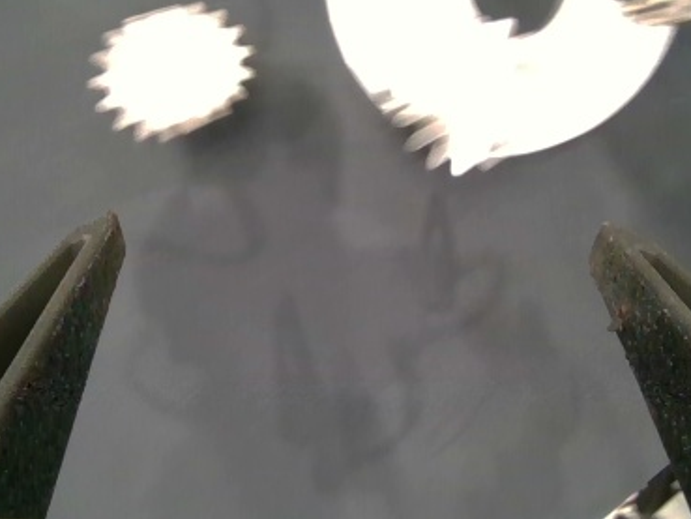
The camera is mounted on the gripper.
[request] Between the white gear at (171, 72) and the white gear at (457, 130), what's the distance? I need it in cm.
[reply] Approx. 11.3 cm.
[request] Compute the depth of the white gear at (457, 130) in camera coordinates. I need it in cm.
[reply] Approx. 24.3 cm.
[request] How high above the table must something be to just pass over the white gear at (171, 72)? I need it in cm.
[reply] Approx. 2.5 cm.
